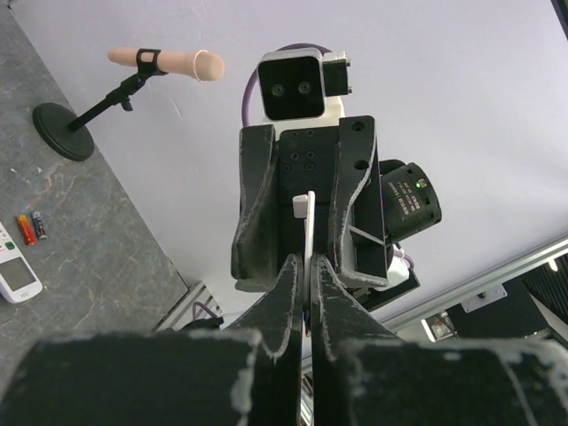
Question: the depth at the point at 487,37?
A: 43.4 in
B: 28.6 in
C: 66.0 in
Answer: B

Question: distance from camera to the point at 280,336?
A: 1.9 in
B: 2.9 in
C: 1.3 in
Answer: B

Question: Taking depth into account, what's the distance between the point at 199,43 and the point at 69,116?
A: 11.5 in
B: 21.9 in
Answer: A

Question: the depth at the point at 460,273?
A: 20.9 in
B: 33.1 in
Answer: B

Question: What depth would a depth sensor at the camera report for the point at 199,43?
A: 31.8 in
B: 22.5 in
C: 45.0 in
Answer: A

Question: Now determine: the point at 69,116 or the point at 192,156, which is farther from the camera?
A: the point at 192,156
B: the point at 69,116
Answer: A

Question: How far away from the viewer does the point at 258,35 sit?
A: 54.8 in
B: 31.1 in
C: 17.6 in
D: 96.7 in
Answer: B

